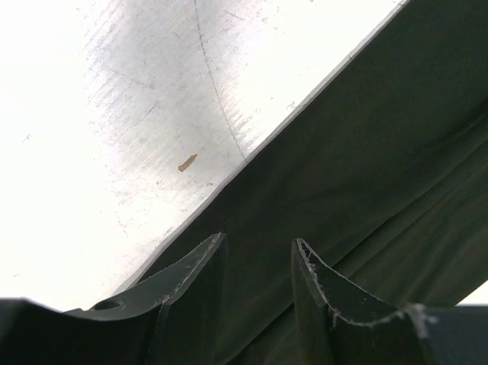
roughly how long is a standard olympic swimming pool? 50 metres
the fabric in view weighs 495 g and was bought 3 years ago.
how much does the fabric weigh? 495 g
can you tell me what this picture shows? a close view of a scuffed white surface with a dark cloth lying across it, and two dark gripper fingers at the bottom edge.
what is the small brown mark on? the white surface
can u tell if the dark cloth at x=407, y=128 is left or right of gripper Right
How far to go forward till I'm level with the dark cloth at x=407, y=128? About 7.7 cm
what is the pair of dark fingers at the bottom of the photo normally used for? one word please gripping
